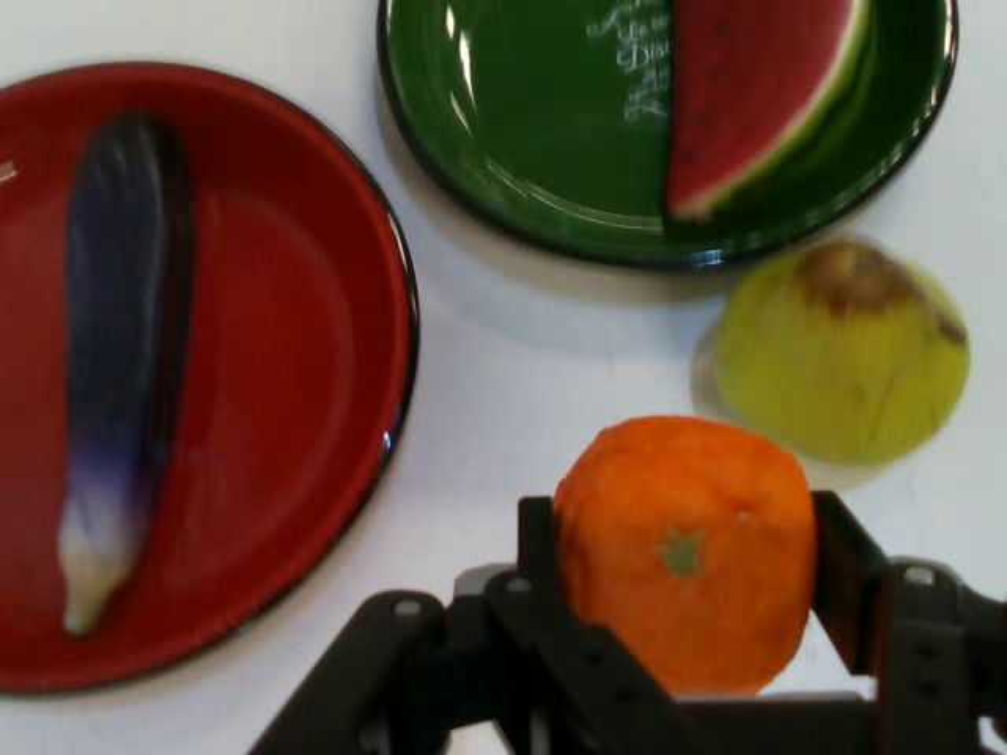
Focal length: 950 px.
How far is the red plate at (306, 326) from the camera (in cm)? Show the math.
Real span ≈ 21.8 cm
Edges: (209, 71), (209, 644)
Span in pixels = 644 - 71 = 573 px
Distance = focal length × real span / span in pixels = 950 × 21.8 / 573 = 36.1 cm
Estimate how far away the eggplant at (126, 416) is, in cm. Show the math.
Real span ≈ 17.9 cm
Edges: (123, 582), (134, 113)
Span in pixels = √((134 - 123)² + (582 - 113)²) = 469 px
Distance = focal length × real span / span in pixels = 950 × 17.9 / 469 = 36.3 cm
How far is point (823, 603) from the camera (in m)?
0.162
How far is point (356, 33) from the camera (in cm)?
41.8
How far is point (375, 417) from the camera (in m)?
0.351
